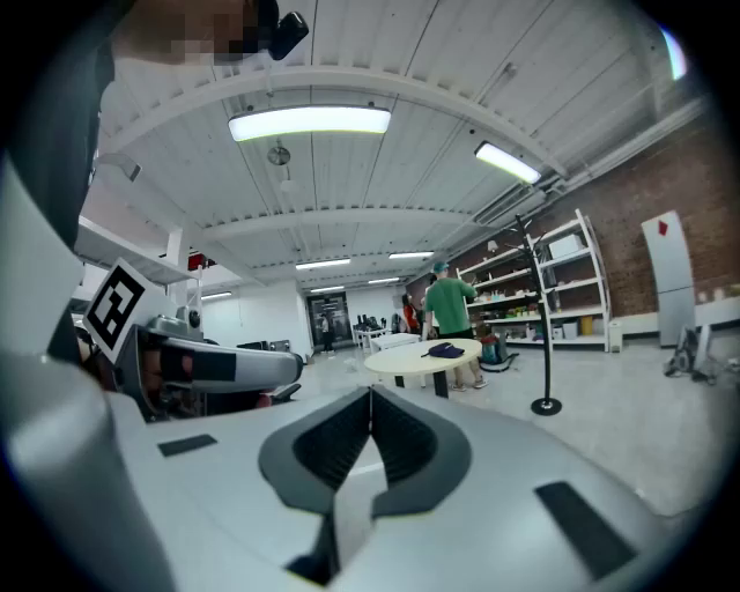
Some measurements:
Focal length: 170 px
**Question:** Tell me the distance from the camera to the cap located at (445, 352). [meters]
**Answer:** 1.10 m

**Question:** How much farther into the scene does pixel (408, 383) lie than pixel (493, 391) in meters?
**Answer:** 0.83 m

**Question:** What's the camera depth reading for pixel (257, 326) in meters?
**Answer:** 4.88 m

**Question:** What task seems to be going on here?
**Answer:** The gripper's jaws look empty and no clear task is under way, though it may be being moved around the room.

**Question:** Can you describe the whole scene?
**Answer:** A wide fisheye view shows a large indoor room with a white ceiling, long bright lights and a brick wall on the right. A few people are in the background near a round pale table and white shelving filled with various items. A dark two-jawed gripper and grey equipment fill the foreground, with a black-and-white square marker on the left.

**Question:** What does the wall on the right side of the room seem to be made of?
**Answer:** Reddish-brown brick

